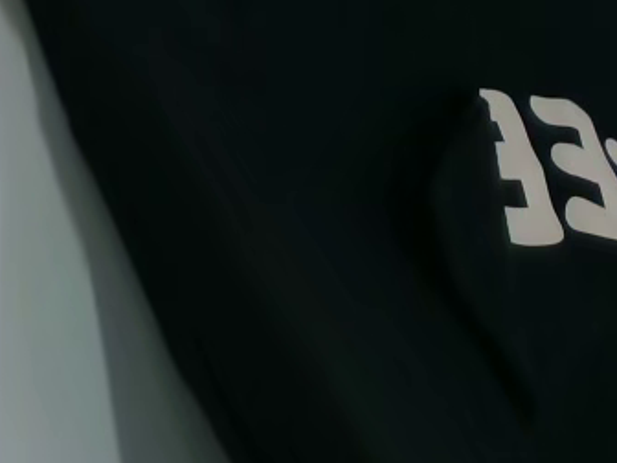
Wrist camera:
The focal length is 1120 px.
Question: Which has the larger distance to the camera, point [542, 197] or point [281, 188]?
Answer: Point [542, 197].

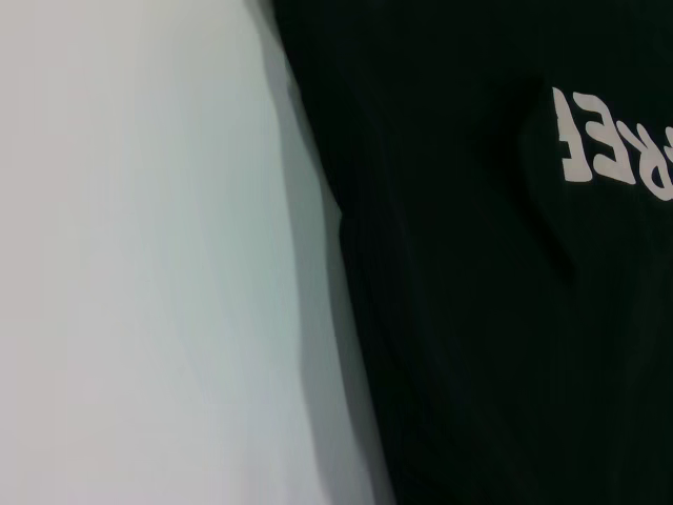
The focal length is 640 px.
Question: Which has the larger distance to the camera, point [607, 216] or point [57, 197]?
Answer: Point [607, 216].

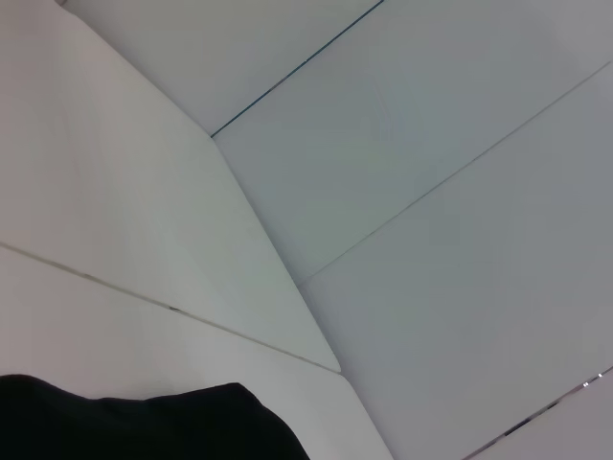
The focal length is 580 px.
Question: Which has the larger distance to the camera, point [548, 172] or point [39, 16]?
Answer: Point [548, 172].

